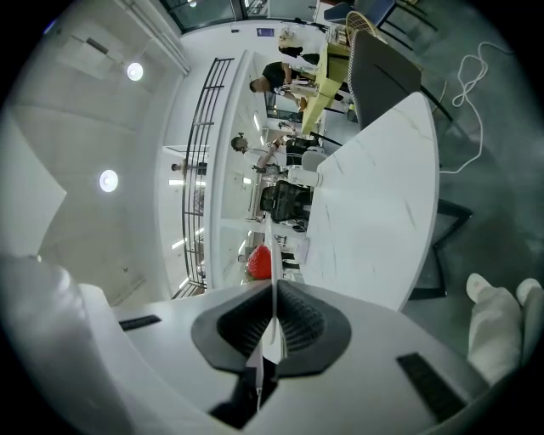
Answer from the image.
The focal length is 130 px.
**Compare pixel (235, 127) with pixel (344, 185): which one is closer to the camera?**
When pixel (235, 127) and pixel (344, 185) are compared by distance to the camera, the closer is pixel (344, 185).

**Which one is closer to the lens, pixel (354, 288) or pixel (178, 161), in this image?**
Pixel (354, 288) and pixel (178, 161) differ in depth, and the closer of them is pixel (354, 288).

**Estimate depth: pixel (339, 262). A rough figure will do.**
Relative to the camera, pixel (339, 262) sits at a depth of 0.4 m.

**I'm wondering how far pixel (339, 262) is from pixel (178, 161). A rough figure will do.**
The estimated distance from pixel (339, 262) to pixel (178, 161) is 6.6 m.

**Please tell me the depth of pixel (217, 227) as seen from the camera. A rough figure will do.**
Pixel (217, 227) appears at a camera distance of 3.4 m.

